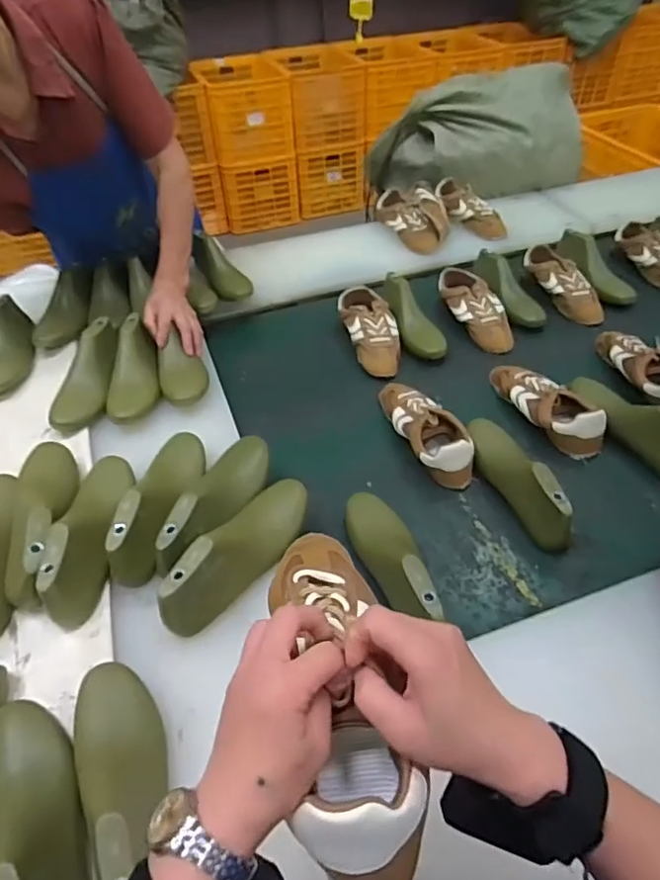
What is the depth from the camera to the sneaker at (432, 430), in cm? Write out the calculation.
Opposite edges: (388, 383), (470, 483)
Physical size across the view: about 21.4 cm
Apparent size = sqrt((470 - 388)^2 + (483 - 383)^2) = 129 px
Focal length: about 560 px
Distance = focal length * physical size / apparent size = 560 * 21.4 / 129 = 92.9 cm
